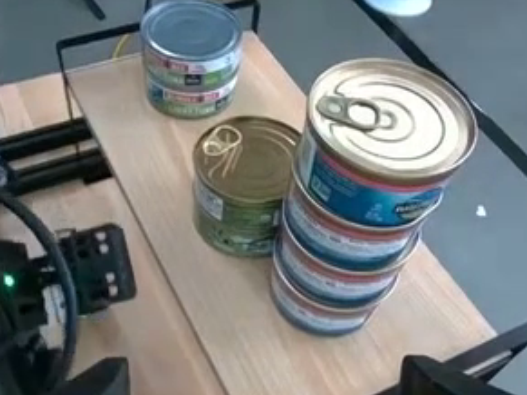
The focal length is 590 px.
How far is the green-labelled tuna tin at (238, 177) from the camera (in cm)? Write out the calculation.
Real size ≈ 10.3 cm
Endpoints: (225, 253), (250, 116)
Apparent size = √((250 − 225)² + (253 − 116)²) = 139 px
Depth = focal length × real size ÷ apparent size = 590 × 10.3 ÷ 139 = 43.7 cm
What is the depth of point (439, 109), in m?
0.30
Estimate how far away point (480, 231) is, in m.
1.83
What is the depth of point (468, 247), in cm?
179.0
